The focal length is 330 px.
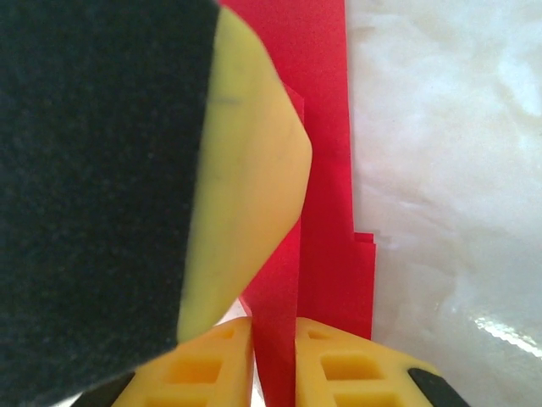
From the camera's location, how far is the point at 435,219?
9.2 centimetres

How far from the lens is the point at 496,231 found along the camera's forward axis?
87mm

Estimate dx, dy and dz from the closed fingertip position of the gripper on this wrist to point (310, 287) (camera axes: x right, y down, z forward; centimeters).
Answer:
(1.1, -1.2, 0.4)

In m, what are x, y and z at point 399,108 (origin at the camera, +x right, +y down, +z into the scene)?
(0.038, -0.029, 0.098)

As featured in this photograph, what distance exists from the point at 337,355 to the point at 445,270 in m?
0.041

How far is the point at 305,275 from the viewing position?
0.323ft

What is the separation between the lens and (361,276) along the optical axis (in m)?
0.094

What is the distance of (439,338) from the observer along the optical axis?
0.288ft

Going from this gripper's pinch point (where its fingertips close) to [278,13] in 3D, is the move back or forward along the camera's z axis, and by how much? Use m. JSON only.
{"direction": "forward", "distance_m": 0.018}

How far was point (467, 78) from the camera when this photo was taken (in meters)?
0.094

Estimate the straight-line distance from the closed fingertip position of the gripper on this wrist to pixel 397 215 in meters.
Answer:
0.048

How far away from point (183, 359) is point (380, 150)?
0.250ft

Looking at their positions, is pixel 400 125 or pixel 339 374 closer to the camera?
pixel 339 374

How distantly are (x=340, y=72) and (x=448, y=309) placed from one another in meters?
0.075

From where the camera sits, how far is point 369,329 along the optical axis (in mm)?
93

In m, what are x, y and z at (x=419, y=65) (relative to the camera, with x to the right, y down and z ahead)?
(0.044, -0.042, 0.098)

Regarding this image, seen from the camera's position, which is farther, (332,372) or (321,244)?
(321,244)

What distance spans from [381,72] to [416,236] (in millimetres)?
51

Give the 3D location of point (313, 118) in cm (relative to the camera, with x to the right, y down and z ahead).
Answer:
(1.3, -2.7, 10.3)

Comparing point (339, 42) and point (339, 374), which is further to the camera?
point (339, 42)

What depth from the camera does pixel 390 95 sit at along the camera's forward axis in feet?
0.327

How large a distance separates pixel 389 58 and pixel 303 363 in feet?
0.293

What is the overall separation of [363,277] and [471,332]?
30 millimetres

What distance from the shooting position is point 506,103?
90 mm
